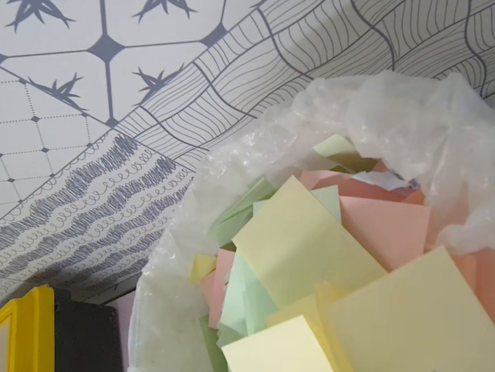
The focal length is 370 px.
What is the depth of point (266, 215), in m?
0.216
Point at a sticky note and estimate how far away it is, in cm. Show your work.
Position in the image: (297, 246)
Edges: (269, 292), (339, 223)
Apparent span = √((339 - 269)² + (292 - 223)²) = 98 px
Real span ≈ 5.0 cm
Distance = focal length · real span / apparent span = 370 · 5.0 / 98 = 18.9 cm
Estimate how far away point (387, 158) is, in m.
0.158
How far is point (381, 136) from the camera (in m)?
0.157
